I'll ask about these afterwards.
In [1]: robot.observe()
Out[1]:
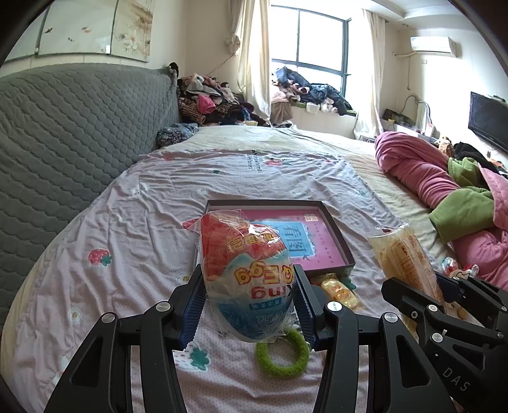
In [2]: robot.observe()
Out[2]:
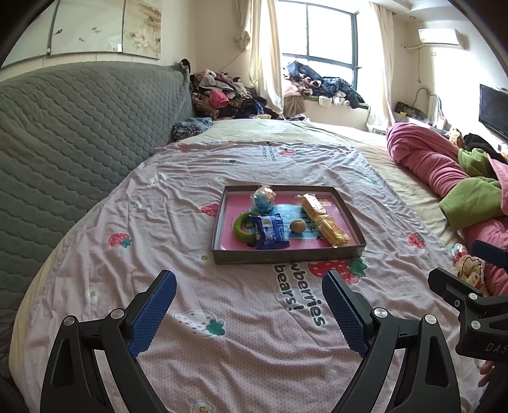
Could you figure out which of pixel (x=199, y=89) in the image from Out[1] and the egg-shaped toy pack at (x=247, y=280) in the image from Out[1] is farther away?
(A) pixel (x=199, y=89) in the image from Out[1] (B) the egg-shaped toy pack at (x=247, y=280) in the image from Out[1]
A
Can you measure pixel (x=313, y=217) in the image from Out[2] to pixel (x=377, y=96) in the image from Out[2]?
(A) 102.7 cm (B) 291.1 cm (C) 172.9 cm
B
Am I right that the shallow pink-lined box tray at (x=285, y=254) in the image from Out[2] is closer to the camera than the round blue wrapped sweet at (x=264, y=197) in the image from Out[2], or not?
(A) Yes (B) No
A
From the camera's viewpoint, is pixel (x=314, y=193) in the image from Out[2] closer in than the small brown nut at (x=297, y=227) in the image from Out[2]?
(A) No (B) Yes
A
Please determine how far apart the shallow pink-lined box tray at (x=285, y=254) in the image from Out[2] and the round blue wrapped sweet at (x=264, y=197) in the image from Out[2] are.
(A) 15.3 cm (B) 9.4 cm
A
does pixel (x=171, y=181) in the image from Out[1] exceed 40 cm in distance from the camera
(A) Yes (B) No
A
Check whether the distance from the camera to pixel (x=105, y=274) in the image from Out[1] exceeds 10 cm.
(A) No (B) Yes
B
